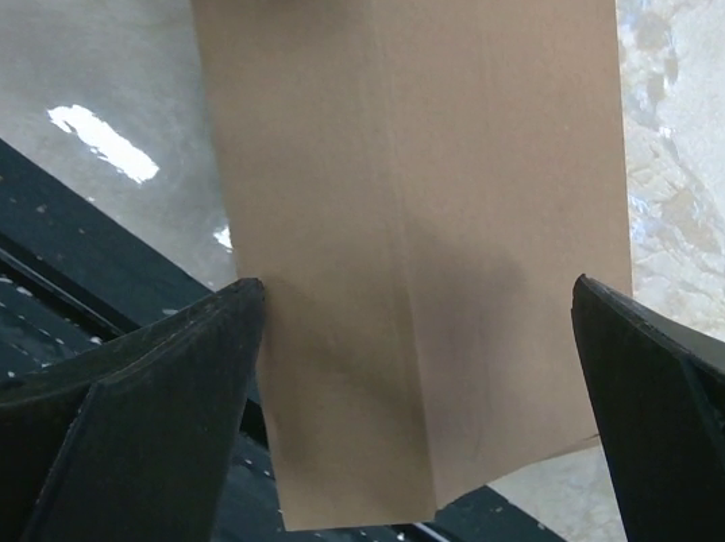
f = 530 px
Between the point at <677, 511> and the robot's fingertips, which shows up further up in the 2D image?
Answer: In the 2D image, the robot's fingertips appear further up.
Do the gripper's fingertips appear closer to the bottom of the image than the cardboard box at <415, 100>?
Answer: Yes.
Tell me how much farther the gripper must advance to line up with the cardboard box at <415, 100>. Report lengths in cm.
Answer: Close to 4.7cm.
